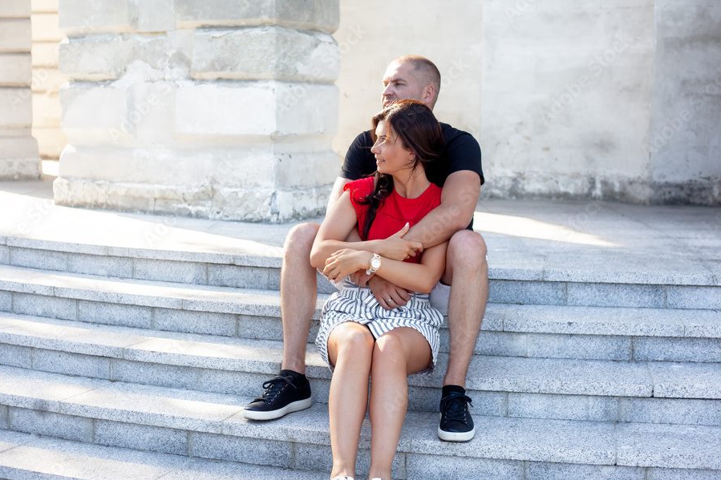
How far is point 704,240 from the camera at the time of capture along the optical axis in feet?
16.1

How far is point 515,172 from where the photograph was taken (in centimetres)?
746

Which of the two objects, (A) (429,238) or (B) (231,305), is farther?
(B) (231,305)

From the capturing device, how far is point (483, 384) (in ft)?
10.9

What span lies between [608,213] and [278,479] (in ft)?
13.7

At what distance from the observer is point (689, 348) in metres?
3.52

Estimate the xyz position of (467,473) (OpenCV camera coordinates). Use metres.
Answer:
(0.41, 0.91, 3.07)

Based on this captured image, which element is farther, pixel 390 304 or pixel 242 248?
pixel 242 248

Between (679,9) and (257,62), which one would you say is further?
(679,9)

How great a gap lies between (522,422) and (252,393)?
121cm

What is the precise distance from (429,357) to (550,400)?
55 cm

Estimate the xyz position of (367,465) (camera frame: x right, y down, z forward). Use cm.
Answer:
(3, 91, 317)

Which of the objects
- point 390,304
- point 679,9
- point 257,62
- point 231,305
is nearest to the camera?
point 390,304

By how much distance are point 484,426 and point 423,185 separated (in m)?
1.05

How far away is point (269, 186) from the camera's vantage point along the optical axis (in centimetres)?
563

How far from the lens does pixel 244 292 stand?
163 inches

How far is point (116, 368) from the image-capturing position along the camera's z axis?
12.4 feet

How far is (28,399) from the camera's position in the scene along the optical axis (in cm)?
357

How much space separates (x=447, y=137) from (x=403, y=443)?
4.51 feet

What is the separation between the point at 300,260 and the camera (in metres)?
3.49

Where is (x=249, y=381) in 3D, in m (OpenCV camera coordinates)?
(-0.50, 0.64, 3.59)

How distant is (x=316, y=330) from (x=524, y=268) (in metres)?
1.09

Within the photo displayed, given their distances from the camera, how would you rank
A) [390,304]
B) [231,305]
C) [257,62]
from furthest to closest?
[257,62], [231,305], [390,304]
